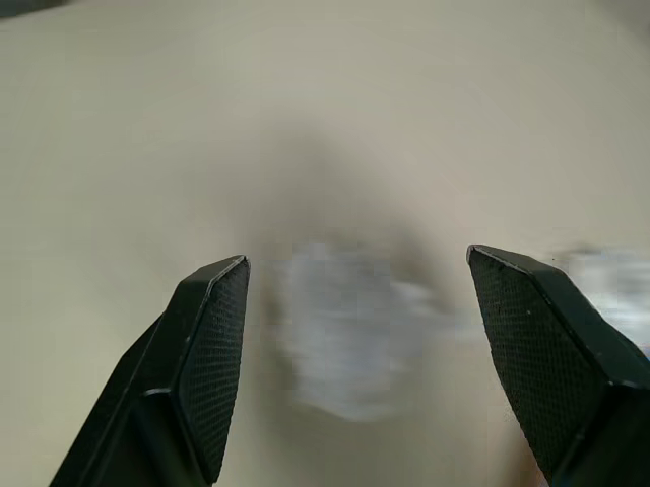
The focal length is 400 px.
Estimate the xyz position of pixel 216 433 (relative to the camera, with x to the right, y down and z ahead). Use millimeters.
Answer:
(-18, 34, 70)

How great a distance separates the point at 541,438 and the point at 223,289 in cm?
6.3

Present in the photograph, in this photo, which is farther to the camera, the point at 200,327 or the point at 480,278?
the point at 480,278

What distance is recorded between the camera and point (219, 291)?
7.7cm

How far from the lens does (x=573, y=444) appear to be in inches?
2.40

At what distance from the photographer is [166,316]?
0.223 ft

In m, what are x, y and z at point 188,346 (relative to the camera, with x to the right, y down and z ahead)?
(-0.021, 0.016, 0.063)

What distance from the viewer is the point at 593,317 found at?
0.064 m

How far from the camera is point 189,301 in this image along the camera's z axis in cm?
7.0

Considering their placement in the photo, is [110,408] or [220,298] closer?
[110,408]

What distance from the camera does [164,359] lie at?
0.200 feet

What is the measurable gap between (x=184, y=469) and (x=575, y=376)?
0.062m

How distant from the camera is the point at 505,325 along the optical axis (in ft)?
0.268

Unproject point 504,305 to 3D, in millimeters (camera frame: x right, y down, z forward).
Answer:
(38, 13, 83)

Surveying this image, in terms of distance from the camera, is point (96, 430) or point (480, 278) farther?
point (480, 278)

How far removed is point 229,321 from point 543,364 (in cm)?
5.8

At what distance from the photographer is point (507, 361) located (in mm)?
81

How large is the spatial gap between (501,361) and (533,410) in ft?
0.045

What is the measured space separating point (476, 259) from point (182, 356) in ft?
0.237

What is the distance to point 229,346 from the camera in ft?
0.261
